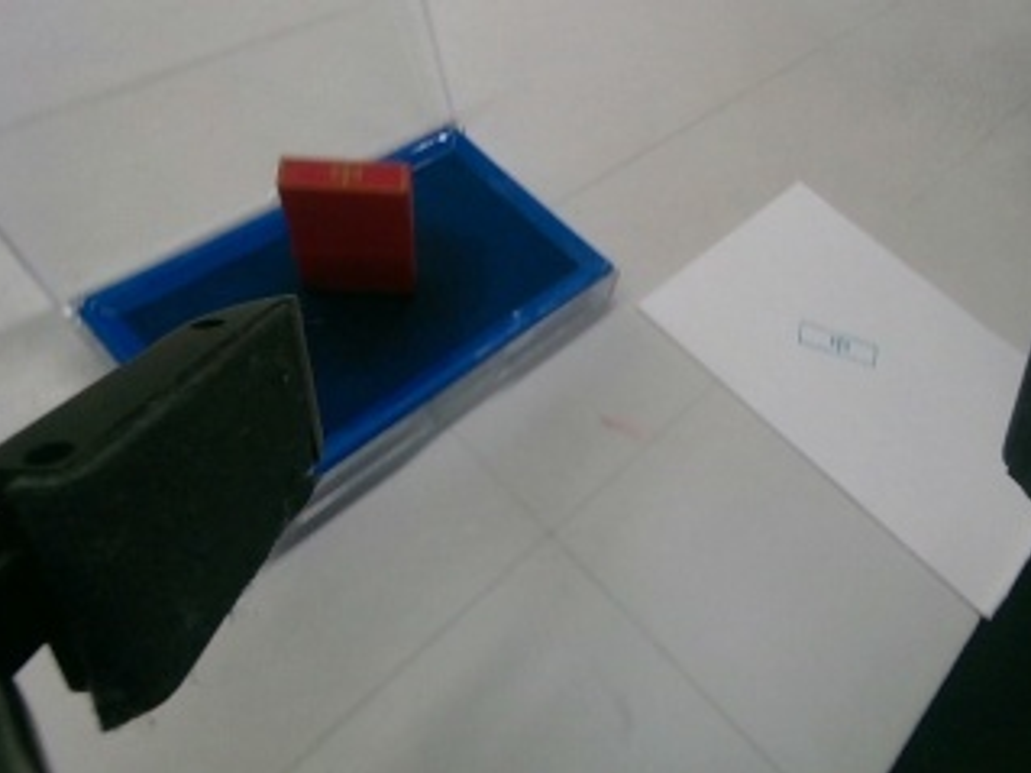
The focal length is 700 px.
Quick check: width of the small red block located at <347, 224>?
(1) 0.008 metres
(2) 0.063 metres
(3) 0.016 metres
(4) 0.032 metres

4

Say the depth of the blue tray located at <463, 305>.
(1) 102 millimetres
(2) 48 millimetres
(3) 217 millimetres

3

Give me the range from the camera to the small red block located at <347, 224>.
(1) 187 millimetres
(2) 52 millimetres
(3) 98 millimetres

1

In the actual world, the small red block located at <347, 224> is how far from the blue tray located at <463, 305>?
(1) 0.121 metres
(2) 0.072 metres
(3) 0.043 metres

3

